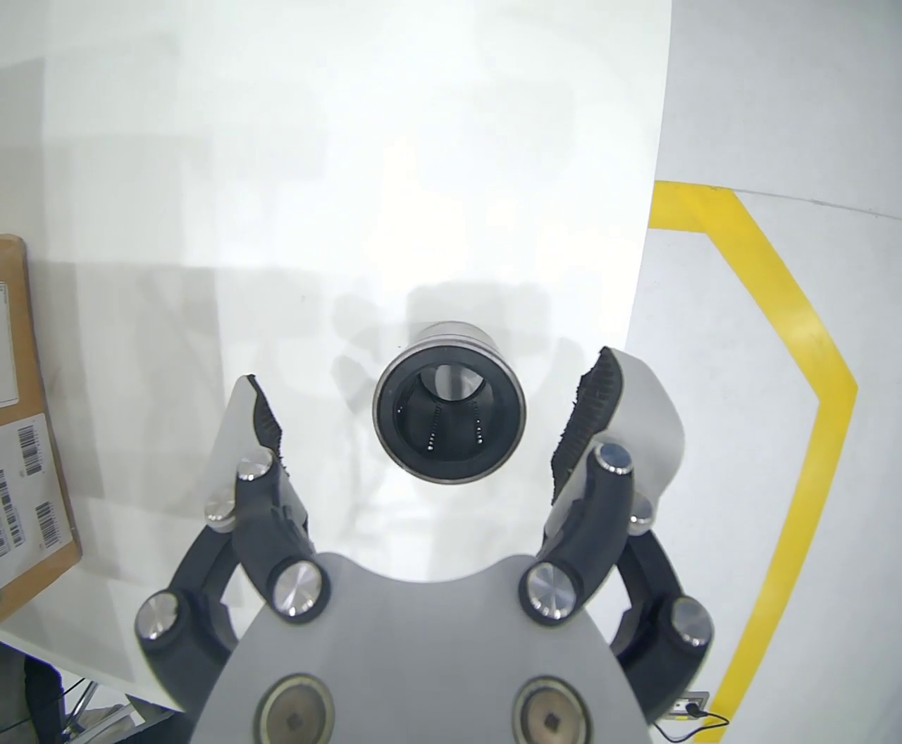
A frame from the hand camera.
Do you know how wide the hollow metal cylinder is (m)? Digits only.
0.049
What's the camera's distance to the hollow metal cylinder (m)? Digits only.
0.173
